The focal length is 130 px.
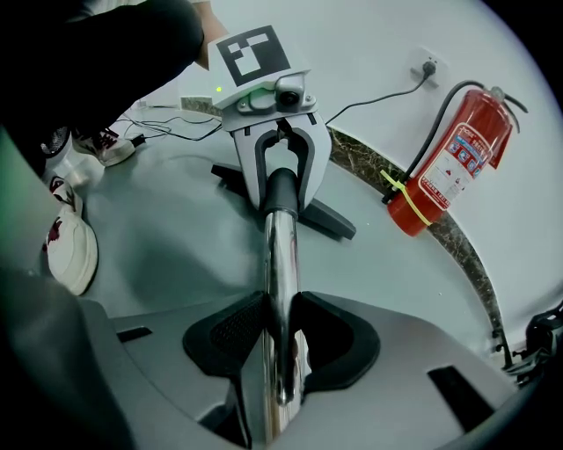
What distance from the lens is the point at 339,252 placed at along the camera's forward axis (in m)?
0.211

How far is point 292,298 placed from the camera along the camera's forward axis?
0.100 m

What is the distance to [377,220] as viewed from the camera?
0.295 m

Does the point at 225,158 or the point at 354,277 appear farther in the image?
the point at 225,158

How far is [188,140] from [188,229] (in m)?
0.367

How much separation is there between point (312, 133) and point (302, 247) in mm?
155

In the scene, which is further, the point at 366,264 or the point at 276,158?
the point at 276,158

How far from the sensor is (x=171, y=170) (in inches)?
9.40

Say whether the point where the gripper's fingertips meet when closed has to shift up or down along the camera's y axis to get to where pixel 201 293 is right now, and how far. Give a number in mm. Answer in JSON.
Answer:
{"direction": "down", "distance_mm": 26}

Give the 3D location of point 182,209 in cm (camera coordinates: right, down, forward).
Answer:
(-16.8, -3.0, 19.1)

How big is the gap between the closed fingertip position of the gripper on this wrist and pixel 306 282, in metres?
0.078

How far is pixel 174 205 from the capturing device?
0.192 m

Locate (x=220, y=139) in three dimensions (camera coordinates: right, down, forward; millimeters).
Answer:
(-203, -287, 361)

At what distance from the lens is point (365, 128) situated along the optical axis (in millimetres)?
310

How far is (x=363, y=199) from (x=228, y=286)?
1.251 feet

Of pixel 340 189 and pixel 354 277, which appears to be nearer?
pixel 354 277

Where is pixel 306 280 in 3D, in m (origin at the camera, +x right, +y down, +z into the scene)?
(0.033, 0.073, 0.172)

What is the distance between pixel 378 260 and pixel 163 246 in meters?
0.364

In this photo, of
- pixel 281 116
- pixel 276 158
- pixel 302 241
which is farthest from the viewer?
pixel 276 158

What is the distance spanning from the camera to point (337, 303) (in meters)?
0.076

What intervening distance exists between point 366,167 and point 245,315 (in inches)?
19.87

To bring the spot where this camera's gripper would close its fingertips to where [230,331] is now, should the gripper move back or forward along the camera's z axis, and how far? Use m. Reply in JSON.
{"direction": "back", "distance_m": 0.046}

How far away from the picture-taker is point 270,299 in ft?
0.327

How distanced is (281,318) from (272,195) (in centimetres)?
12.0

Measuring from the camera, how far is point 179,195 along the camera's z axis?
205 millimetres

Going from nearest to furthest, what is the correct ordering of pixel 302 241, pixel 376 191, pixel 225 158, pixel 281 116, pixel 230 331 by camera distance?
pixel 230 331 → pixel 281 116 → pixel 302 241 → pixel 225 158 → pixel 376 191

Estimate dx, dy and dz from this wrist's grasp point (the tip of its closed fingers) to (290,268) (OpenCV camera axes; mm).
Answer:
(14, -18, 3)
